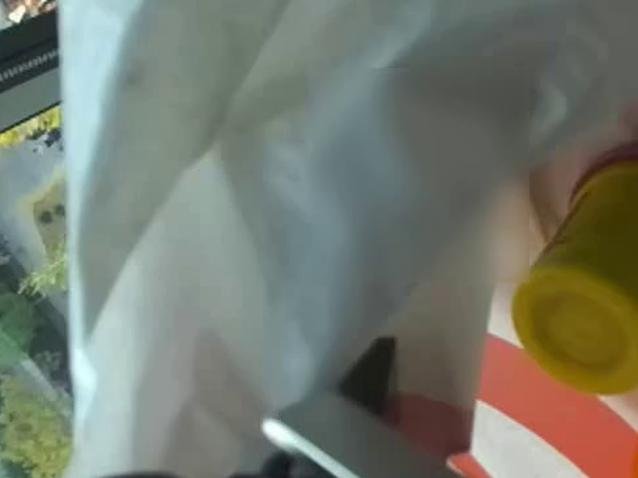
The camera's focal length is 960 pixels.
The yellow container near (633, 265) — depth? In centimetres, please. Looks like 21.4 cm.
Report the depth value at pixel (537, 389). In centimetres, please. Roughly 32.6 cm from the viewpoint.
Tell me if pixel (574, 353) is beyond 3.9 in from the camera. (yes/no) yes
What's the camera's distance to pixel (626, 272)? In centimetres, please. Its depth is about 21.3 cm.
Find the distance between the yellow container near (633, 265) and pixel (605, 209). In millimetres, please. 20 mm
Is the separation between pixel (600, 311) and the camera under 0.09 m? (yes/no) no
